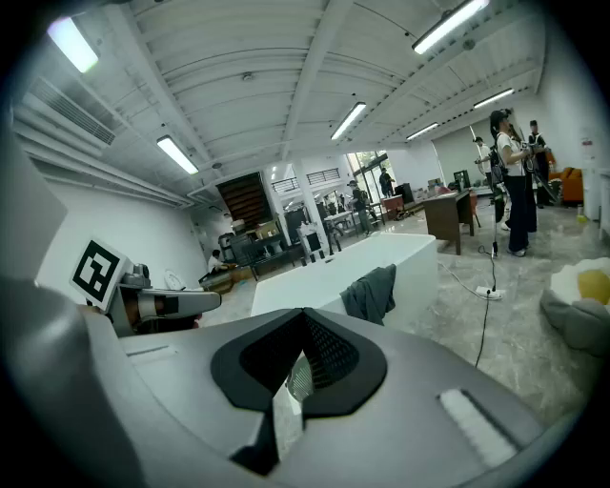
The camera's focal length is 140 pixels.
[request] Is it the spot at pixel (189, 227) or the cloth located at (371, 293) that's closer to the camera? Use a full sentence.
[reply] Of the spot at pixel (189, 227) and the cloth located at (371, 293), the camera is closer to the cloth located at (371, 293).
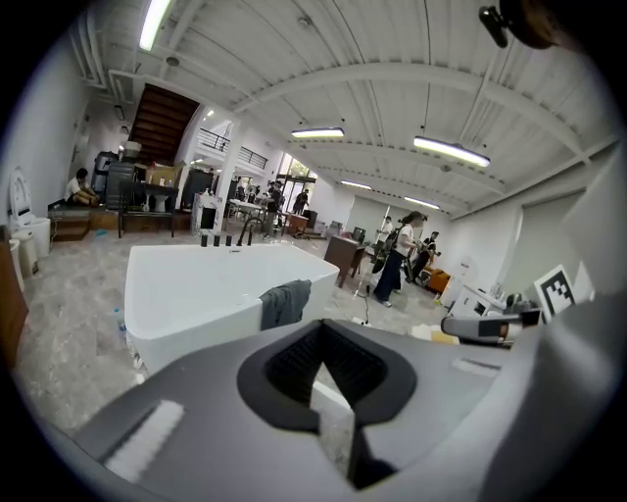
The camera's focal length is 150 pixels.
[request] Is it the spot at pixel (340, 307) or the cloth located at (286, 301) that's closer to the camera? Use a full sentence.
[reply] Of the spot at pixel (340, 307) and the cloth located at (286, 301), the camera is closer to the cloth located at (286, 301).
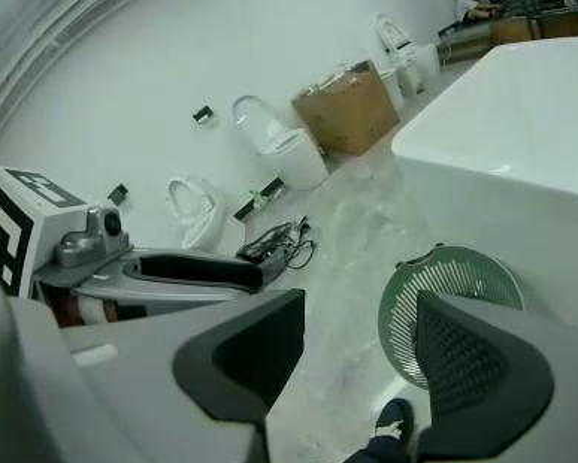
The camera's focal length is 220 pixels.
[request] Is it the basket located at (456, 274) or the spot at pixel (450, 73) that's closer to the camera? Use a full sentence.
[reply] Of the basket located at (456, 274) and the spot at pixel (450, 73), the camera is closer to the basket located at (456, 274).
